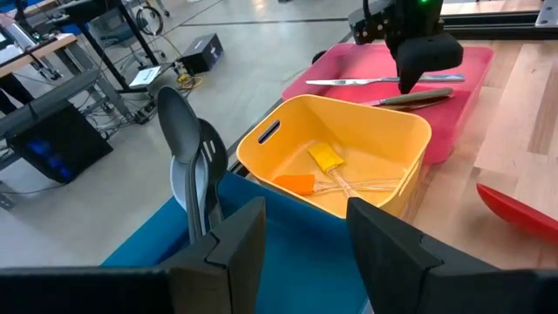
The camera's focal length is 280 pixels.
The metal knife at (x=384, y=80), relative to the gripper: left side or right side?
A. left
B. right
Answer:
B. right
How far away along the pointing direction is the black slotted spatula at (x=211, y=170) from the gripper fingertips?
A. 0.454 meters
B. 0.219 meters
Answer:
B. 0.219 meters
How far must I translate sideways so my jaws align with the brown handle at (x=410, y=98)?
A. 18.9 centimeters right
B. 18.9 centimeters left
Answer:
A. 18.9 centimeters right
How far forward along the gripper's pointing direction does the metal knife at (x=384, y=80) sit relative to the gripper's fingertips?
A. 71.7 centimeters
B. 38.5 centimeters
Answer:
B. 38.5 centimeters
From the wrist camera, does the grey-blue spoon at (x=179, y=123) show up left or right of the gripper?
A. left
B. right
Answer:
A. left
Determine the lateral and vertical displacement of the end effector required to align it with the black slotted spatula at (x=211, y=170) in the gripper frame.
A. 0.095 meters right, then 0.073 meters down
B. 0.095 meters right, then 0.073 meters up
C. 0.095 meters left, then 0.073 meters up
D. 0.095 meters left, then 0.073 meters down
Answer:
D. 0.095 meters left, then 0.073 meters down
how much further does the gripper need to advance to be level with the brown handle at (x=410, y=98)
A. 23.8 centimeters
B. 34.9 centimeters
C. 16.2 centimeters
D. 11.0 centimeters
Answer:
B. 34.9 centimeters
